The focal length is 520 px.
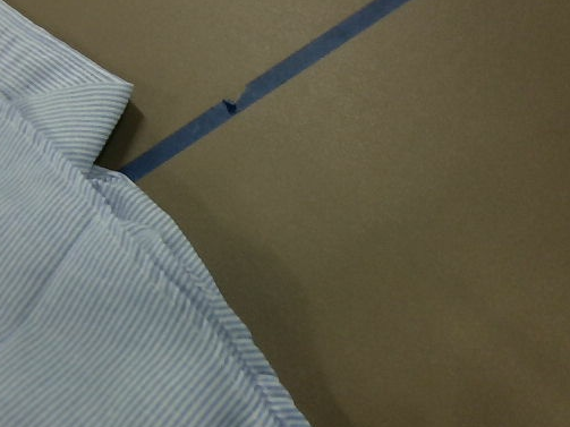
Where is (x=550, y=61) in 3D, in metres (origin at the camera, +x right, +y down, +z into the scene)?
(0.101, -0.058, 0.202)

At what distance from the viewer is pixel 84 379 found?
176 mm

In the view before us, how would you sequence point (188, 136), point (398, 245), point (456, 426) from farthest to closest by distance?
point (188, 136)
point (398, 245)
point (456, 426)

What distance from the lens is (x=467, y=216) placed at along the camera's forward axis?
0.616ft

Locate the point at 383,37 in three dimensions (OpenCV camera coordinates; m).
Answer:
(0.041, -0.073, 0.219)

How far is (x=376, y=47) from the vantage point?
0.715 feet

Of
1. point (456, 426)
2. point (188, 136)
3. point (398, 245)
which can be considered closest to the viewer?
point (456, 426)

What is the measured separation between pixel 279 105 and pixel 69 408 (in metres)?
0.136

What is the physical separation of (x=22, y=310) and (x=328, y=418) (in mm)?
115

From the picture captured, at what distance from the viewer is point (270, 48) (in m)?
0.228

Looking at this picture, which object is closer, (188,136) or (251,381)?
(251,381)

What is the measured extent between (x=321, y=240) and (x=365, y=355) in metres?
0.043

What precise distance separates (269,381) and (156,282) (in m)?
0.053

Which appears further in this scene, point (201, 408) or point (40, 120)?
point (40, 120)

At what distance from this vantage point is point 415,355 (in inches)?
6.88

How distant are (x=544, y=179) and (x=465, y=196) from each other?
2.7 cm

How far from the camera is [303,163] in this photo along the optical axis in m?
0.206

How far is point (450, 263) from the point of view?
18.3 centimetres

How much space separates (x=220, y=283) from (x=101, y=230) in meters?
0.049

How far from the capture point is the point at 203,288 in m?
0.189

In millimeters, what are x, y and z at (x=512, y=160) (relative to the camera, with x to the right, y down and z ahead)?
(82, -19, 192)

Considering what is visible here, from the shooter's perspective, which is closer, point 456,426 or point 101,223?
point 456,426

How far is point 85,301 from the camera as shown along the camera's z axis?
0.612 feet
